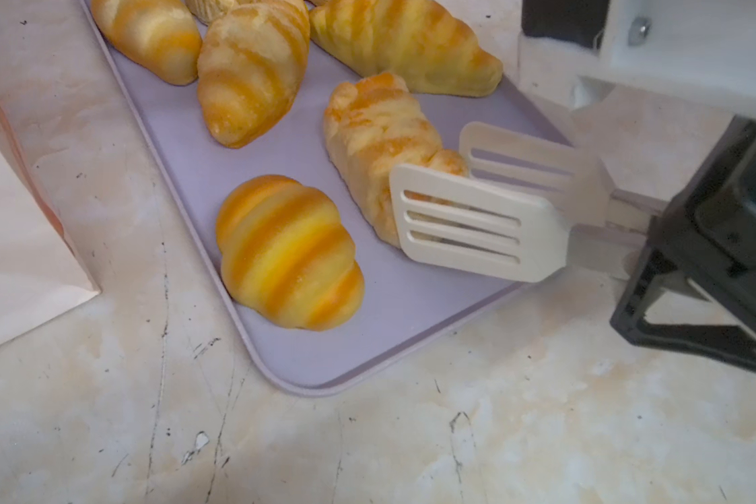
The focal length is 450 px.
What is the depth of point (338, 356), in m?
0.238
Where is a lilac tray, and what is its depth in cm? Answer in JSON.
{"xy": [406, 311], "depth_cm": 25.7}
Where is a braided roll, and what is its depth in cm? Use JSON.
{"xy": [374, 136], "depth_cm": 25.9}
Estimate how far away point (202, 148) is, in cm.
29.3
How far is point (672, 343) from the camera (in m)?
0.179
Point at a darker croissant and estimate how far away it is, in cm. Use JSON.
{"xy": [287, 250], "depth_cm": 21.5}
